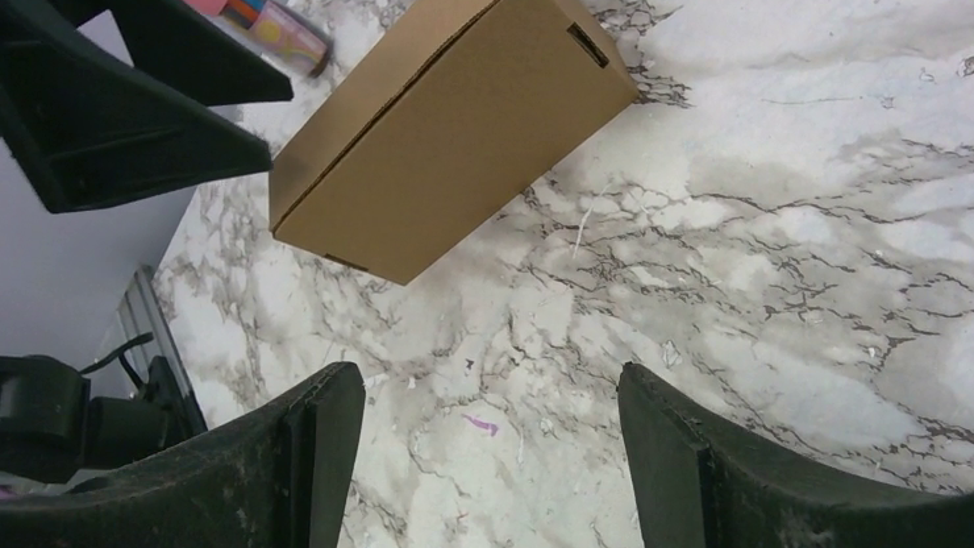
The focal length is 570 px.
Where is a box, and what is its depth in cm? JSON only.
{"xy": [491, 81], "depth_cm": 25.3}
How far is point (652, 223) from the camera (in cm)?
26.0
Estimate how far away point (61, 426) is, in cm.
43.4
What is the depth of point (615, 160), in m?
0.282
